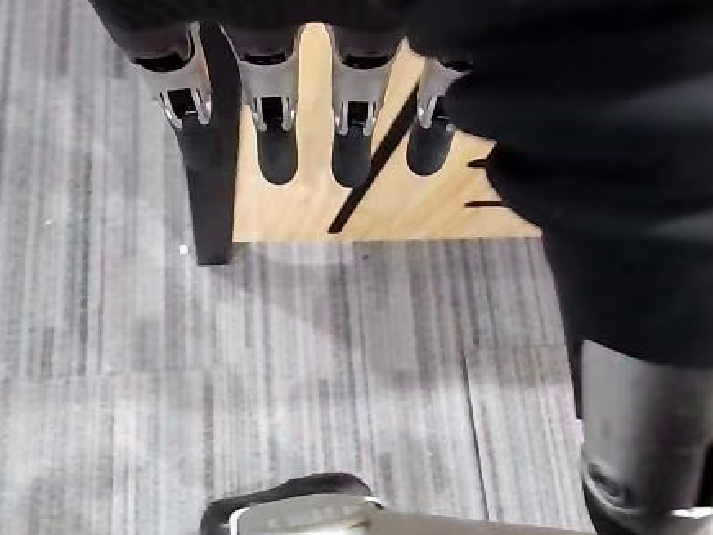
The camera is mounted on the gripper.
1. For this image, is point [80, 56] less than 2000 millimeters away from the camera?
Yes
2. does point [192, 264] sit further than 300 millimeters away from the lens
Yes
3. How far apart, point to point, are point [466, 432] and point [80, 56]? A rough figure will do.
Approx. 714 millimeters
